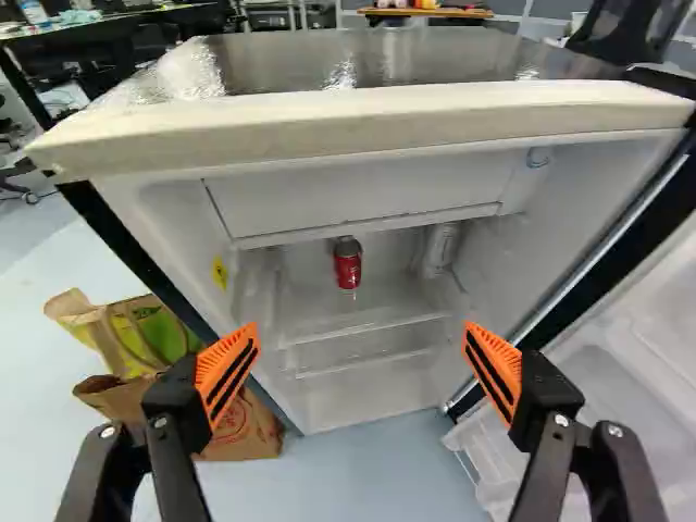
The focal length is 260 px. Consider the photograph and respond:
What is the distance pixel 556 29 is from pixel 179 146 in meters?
3.319

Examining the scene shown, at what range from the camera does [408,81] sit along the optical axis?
0.596 feet

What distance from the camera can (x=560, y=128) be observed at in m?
0.174

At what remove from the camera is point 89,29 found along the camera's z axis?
3.436ft

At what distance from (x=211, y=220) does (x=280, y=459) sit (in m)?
0.671

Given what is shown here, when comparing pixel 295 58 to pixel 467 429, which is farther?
pixel 467 429

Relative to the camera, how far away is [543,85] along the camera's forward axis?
17.7 cm

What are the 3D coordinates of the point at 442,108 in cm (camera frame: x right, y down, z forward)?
(4.8, -9.4, 14.9)

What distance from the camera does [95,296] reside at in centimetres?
100.7

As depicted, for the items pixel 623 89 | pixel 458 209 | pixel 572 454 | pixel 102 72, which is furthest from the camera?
pixel 102 72

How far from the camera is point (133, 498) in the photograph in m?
0.097

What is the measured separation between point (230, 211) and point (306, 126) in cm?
16.0

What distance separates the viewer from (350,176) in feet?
0.857

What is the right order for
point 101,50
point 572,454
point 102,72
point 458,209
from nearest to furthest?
point 572,454 < point 458,209 < point 101,50 < point 102,72

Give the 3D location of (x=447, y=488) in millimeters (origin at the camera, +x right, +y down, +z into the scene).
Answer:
(217, 529, 621)

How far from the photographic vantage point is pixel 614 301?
0.270 metres

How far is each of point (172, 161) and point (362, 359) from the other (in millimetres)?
563

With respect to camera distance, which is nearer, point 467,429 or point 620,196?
point 620,196

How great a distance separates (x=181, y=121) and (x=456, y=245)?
47.5 cm

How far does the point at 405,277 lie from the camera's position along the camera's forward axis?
0.788m

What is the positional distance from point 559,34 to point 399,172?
3172 mm

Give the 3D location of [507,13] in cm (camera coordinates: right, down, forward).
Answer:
(124.1, -214.4, 209.4)

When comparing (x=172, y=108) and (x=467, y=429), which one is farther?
(x=467, y=429)
